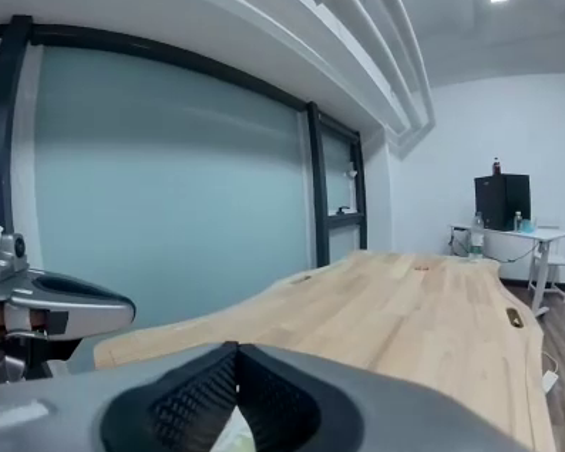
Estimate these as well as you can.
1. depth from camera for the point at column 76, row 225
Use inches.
The camera is 20.7 in from the point at column 76, row 225.
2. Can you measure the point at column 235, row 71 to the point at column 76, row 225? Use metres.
They're about 1.050 m apart.
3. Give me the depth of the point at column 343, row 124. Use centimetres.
Somewhere near 194.2 cm.
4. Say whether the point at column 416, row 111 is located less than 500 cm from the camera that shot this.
yes
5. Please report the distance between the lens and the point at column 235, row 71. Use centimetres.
Maybe 99.3 cm.
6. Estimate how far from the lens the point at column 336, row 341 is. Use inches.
Its depth is about 16.1 in.
